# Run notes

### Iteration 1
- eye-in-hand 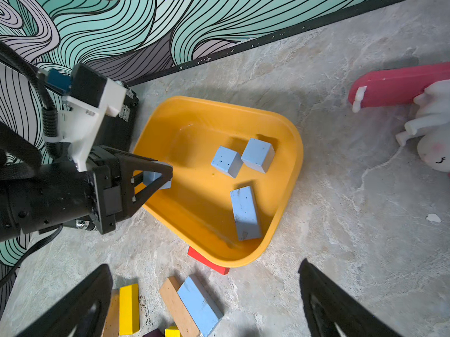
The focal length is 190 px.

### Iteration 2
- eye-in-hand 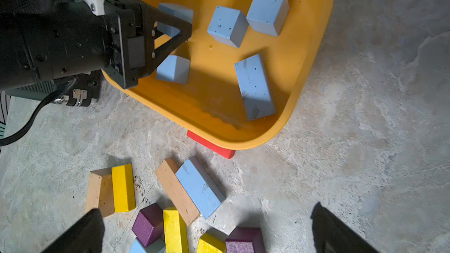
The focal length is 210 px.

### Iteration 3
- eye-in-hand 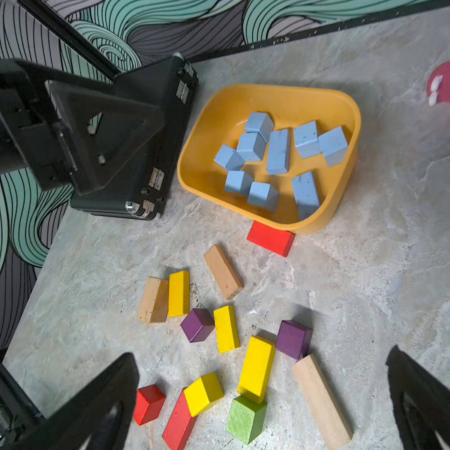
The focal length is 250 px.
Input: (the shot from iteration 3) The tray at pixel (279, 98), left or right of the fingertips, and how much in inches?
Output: right by 1.1 in
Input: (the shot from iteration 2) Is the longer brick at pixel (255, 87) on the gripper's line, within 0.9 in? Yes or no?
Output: no
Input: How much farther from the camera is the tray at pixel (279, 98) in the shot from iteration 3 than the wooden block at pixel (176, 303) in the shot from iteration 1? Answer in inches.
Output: 3.7 in
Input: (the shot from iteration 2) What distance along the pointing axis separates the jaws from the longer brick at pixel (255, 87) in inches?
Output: 5.4 in
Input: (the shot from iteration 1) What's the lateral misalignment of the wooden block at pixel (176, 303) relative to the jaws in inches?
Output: left by 1.3 in
